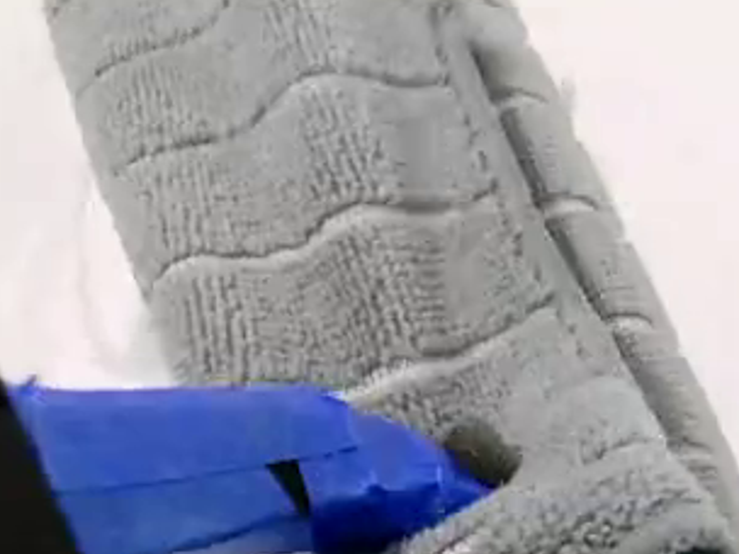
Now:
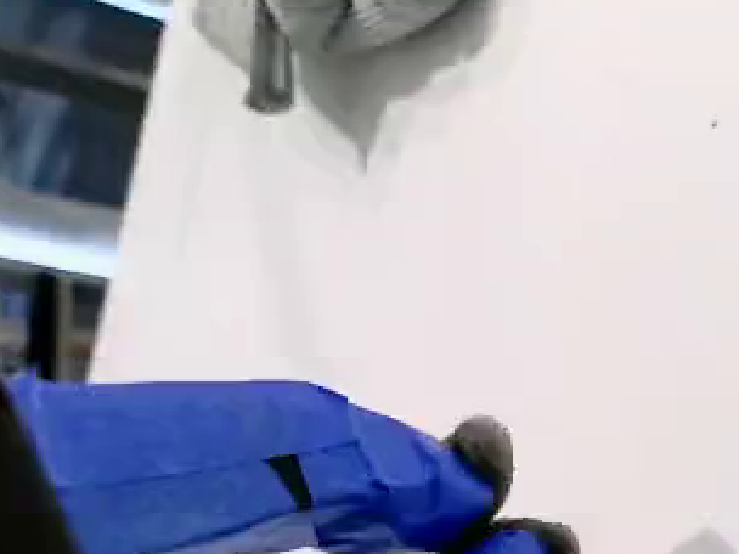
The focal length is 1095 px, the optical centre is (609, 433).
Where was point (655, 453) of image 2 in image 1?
out of view
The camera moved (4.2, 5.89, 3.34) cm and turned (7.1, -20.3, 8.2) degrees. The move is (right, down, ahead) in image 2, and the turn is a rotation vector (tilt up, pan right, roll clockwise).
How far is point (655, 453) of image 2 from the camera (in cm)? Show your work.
In image 1: out of view, so can't triangulate
Estimated depth: about 15.1 cm
